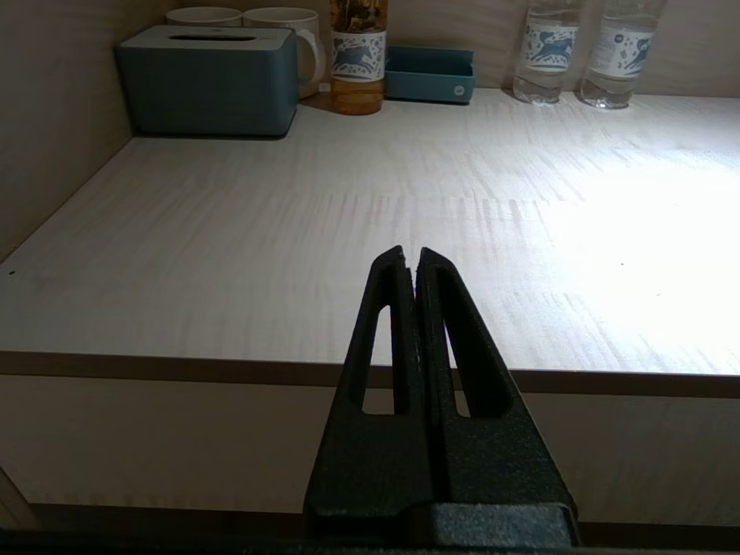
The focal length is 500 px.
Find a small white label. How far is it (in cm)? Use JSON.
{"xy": [547, 47], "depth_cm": 55.7}
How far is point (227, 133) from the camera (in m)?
0.480
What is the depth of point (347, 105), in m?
0.540
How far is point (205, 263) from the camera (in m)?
0.339
